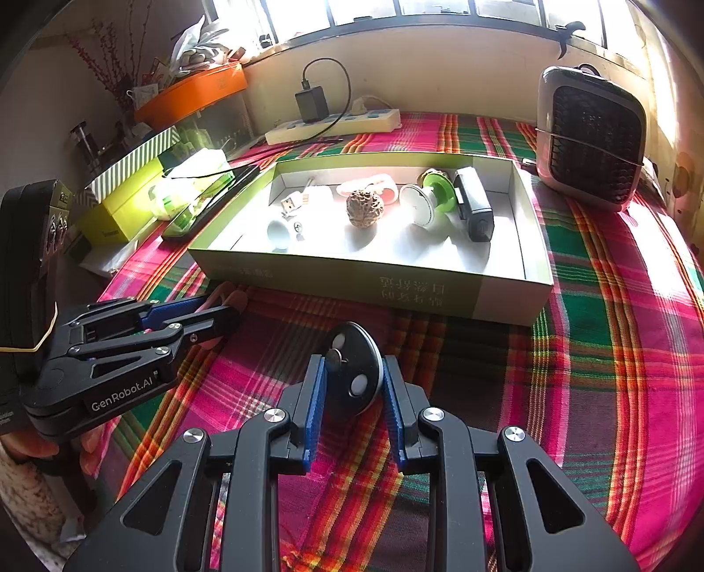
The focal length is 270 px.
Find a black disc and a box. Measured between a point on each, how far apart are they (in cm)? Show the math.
Black disc: pixel (353, 358), depth ≈ 11.5 cm
Box: pixel (399, 265), depth ≈ 12.4 cm
Difference in the image plane ≈ 4.7 cm
Depth difference = 12.4 − 11.5 = 0.9 cm
Distance = √(difference in the image plane² + depth difference²) = √(4.7² + 0.9²) = 4.8 cm
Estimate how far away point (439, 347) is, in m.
0.134
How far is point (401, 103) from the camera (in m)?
0.435
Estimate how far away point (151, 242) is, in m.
0.311
